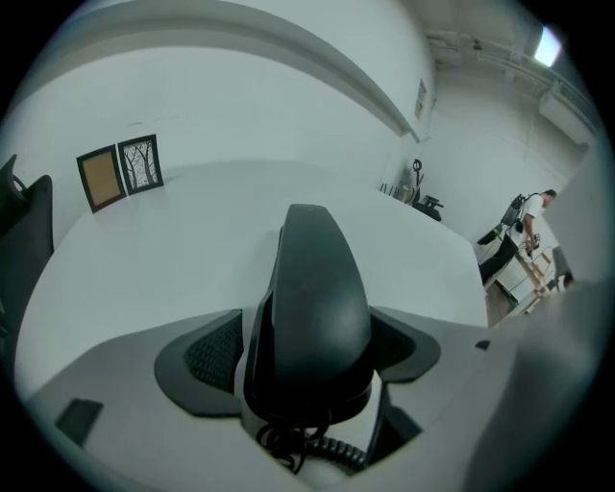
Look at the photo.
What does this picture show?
A wide fisheye view over a pale tabletop in a white-walled room, with a large black object in the centre foreground and a person in the background on the right.

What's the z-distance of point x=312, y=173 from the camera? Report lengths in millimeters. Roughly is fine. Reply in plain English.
Point x=312, y=173 sits about 564 millimeters away.

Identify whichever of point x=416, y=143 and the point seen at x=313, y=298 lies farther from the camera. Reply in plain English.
It would be point x=416, y=143.

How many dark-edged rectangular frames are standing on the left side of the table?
Two frames.

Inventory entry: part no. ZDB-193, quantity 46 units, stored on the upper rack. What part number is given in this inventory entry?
The part number is ZDB-193.

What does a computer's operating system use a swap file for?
It uses a swap file to hold data from memory on the disk when RAM runs short.

